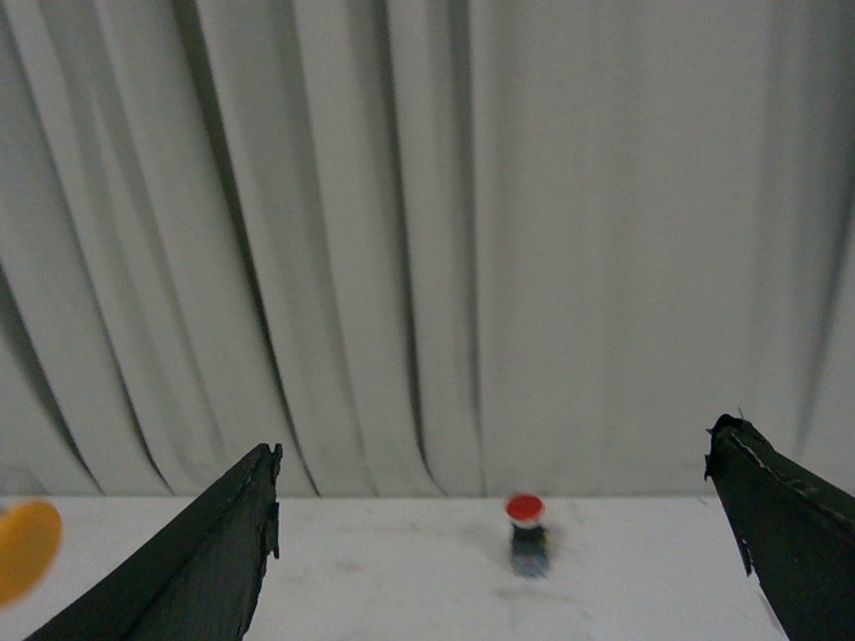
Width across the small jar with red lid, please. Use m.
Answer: 0.035 m wide.
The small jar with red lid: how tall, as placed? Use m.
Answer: It's 0.076 m tall.
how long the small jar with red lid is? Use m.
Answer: I'd put the small jar with red lid at 0.084 m.
